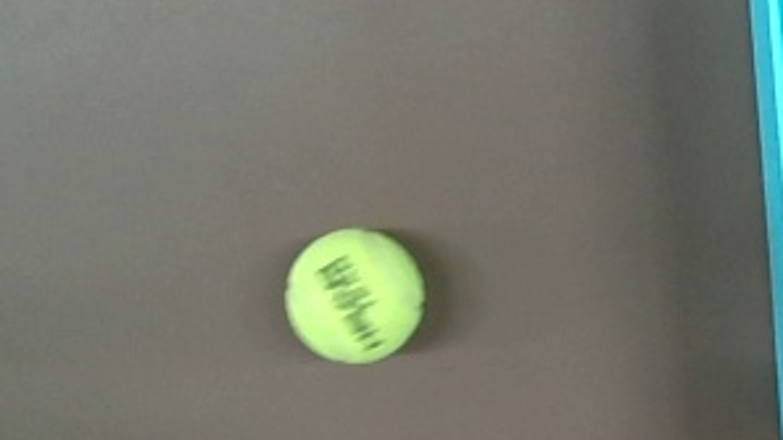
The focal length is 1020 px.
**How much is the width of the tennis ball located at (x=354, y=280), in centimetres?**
The tennis ball located at (x=354, y=280): about 6.6 centimetres.

